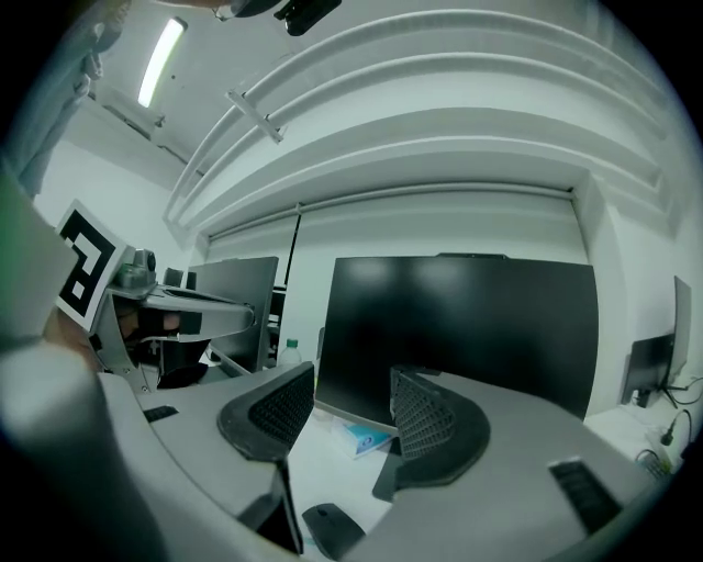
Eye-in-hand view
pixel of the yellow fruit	No yellow fruit in this image
large monitor visible	YES
